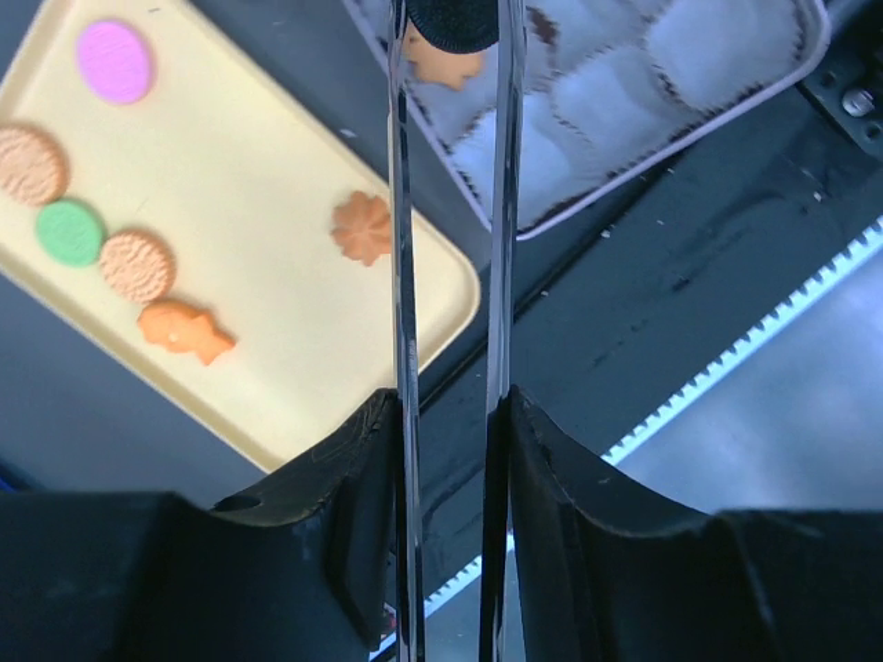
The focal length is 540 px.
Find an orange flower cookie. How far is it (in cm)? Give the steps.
Location: (363, 233)
Edge pixels: (361, 192), (361, 261)
Size in the image = 261 - 192 = 69 px
Physical size ~ 4.3 cm
Depth = focal length * physical size / size in the image = 540 * 4.3 / 69 = 33.7 cm
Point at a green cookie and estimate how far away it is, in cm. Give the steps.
Location: (69, 226)
Edge pixels: (37, 224), (102, 242)
Size in the image = sqrt((102 - 37)**2 + (242 - 224)**2) = 67 px
Physical size ~ 4.4 cm
Depth = focal length * physical size / size in the image = 540 * 4.4 / 67 = 35.5 cm
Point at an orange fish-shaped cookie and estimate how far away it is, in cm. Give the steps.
Location: (180, 327)
Edge pixels: (142, 313), (232, 348)
Size in the image = sqrt((232 - 142)**2 + (348 - 313)**2) = 97 px
Physical size ~ 6.2 cm
Depth = focal length * physical size / size in the image = 540 * 6.2 / 97 = 34.5 cm
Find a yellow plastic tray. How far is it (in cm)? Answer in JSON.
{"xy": [215, 164], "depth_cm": 33.8}
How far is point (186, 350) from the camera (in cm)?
37.1
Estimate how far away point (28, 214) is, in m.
0.357
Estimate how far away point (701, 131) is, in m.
0.270
